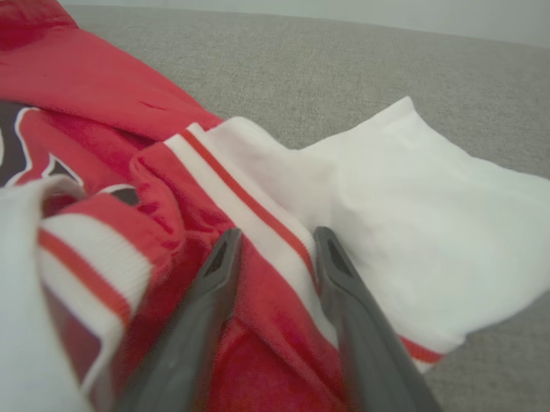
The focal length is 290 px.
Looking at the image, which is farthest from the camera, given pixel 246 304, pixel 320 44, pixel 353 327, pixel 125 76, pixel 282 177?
pixel 320 44

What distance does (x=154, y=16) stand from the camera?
25.7 cm

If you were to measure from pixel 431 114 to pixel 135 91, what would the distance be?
0.502 feet

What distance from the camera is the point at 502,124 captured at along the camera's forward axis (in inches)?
5.98

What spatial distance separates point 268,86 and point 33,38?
0.15 metres

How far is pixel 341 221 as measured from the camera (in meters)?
0.11

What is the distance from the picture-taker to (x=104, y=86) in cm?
14.7

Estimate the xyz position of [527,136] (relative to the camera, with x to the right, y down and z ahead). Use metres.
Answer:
(0.134, -0.037, 0.146)

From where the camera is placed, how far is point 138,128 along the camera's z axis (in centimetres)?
12.9

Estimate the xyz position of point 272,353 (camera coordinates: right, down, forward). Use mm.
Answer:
(-1, 46, 86)

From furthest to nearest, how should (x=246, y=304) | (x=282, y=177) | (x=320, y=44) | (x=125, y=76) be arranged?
1. (x=320, y=44)
2. (x=125, y=76)
3. (x=282, y=177)
4. (x=246, y=304)

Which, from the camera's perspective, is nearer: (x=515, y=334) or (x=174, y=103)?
(x=515, y=334)

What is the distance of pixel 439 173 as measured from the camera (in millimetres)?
128

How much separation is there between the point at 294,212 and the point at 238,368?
60mm

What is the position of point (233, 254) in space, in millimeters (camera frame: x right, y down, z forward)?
(-13, 16, 91)

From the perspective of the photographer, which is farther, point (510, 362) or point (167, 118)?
point (167, 118)

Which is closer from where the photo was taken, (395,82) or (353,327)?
(353,327)

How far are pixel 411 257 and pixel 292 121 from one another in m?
0.09

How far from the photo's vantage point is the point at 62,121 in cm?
13.6

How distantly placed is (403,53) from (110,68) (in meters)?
0.19

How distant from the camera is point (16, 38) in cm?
17.8

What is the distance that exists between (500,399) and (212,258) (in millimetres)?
97

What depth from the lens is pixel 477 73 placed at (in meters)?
0.19
